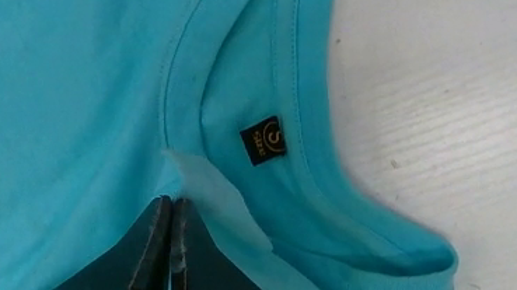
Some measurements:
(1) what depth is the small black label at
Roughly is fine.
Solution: 9 inches
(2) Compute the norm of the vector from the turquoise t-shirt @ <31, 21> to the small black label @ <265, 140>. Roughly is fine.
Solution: 5 inches
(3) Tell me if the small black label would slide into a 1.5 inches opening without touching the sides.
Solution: yep
